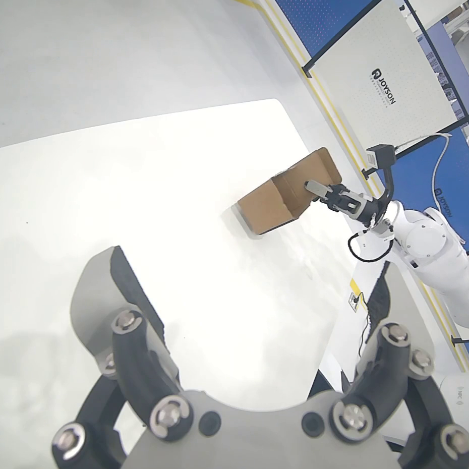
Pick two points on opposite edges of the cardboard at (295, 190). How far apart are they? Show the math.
Physical size ~ 20.7 cm
Edge pixels: (246, 221), (335, 166)
Size in pixels = sqrt((335 - 246)**2 + (221 - 166)**2) = 105 px
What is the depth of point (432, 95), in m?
2.310
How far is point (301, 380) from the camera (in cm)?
48.6
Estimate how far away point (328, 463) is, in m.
0.050
